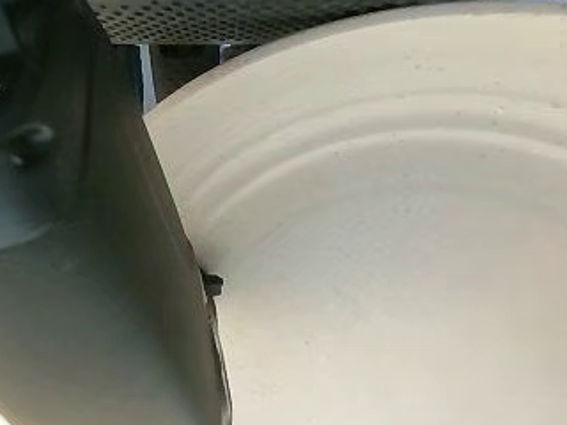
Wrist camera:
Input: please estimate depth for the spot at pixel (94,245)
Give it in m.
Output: 0.058
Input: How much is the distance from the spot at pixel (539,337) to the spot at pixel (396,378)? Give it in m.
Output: 0.037
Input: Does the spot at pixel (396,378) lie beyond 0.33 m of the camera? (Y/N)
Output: N
